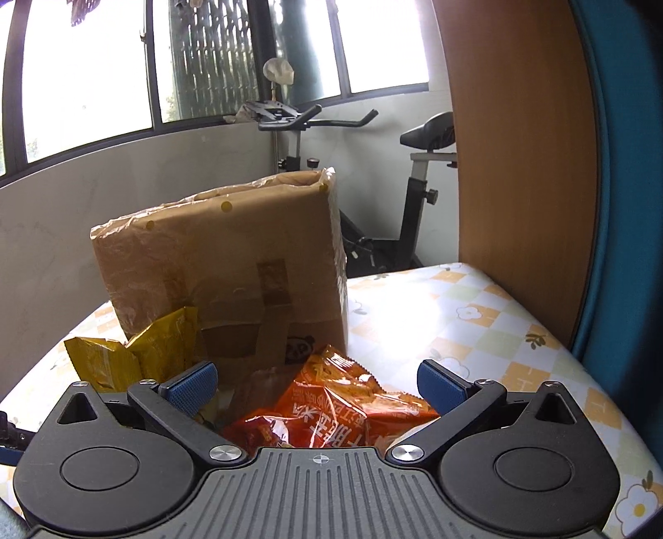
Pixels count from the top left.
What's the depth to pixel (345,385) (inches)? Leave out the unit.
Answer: 9.4
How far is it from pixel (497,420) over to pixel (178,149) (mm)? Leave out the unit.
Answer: 1478
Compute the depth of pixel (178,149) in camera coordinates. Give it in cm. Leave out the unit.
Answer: 119.3
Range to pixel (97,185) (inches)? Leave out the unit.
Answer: 37.4
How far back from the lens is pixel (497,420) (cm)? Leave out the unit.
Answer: 7.5
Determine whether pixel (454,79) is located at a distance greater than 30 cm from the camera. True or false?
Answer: true
